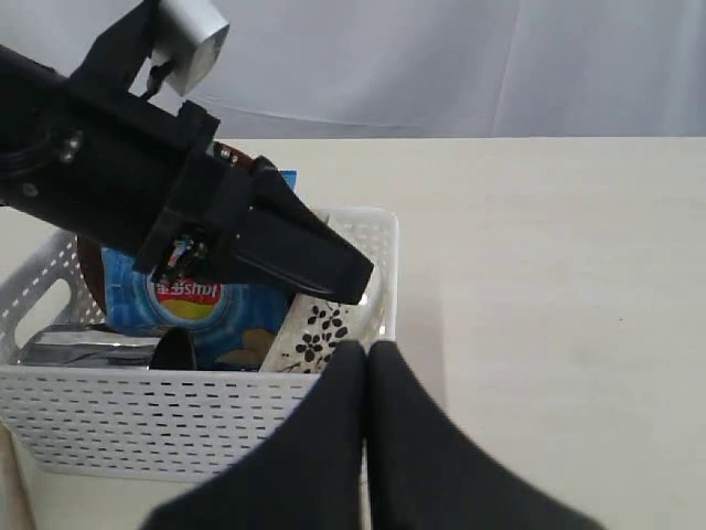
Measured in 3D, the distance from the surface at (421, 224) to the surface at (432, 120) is fifty-five centimetres.
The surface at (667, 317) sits thirty-nine centimetres from the camera.
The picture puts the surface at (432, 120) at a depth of one hundred centimetres.
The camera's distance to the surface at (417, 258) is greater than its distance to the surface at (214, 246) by twenty-four centimetres.
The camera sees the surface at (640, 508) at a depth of twenty-eight centimetres.
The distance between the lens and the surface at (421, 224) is fifty-one centimetres.
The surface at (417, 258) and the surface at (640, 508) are twenty-four centimetres apart.
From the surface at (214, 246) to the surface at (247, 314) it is twelve centimetres.
